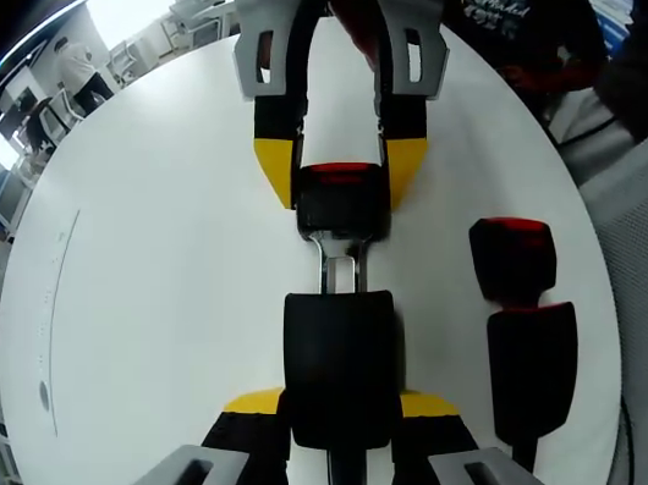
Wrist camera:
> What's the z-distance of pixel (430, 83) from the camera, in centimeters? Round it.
10 cm
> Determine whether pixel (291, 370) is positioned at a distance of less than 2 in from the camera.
nope
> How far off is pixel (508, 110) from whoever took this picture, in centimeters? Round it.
20 cm
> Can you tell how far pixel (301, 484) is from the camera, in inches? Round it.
4 in
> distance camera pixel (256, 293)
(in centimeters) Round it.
15 cm
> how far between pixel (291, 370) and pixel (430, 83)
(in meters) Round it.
0.15 m
